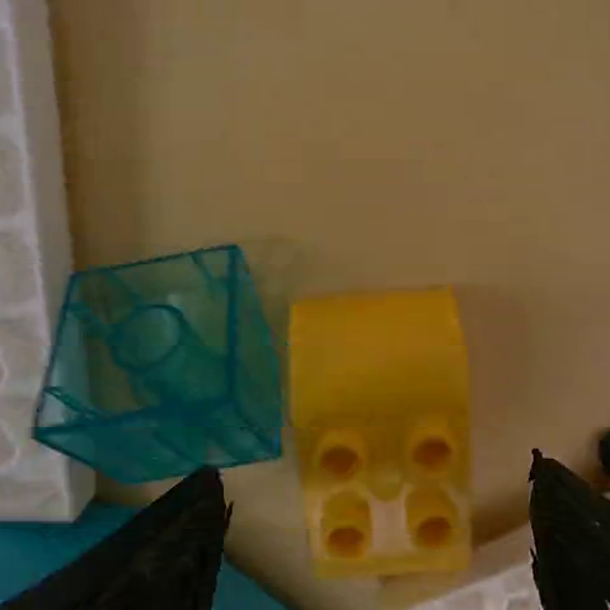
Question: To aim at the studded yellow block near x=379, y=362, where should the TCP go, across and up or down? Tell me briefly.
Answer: Just 0.0 cm to the left and 2.5 cm up.

